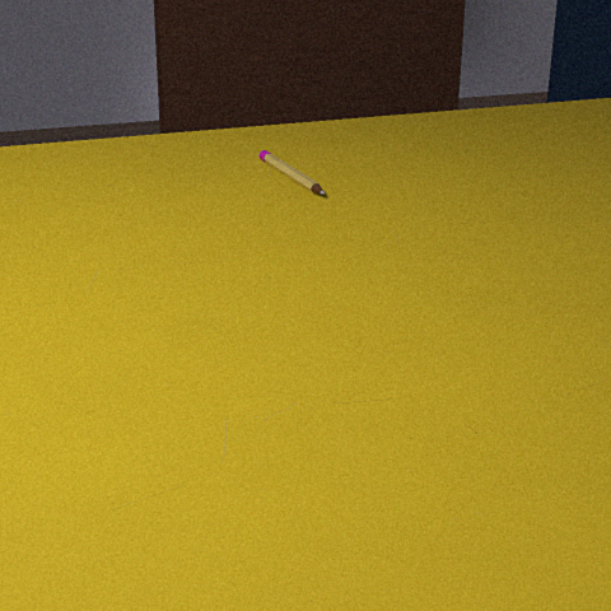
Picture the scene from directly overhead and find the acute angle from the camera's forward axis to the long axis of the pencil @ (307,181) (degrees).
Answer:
22
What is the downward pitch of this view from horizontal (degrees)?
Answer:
22
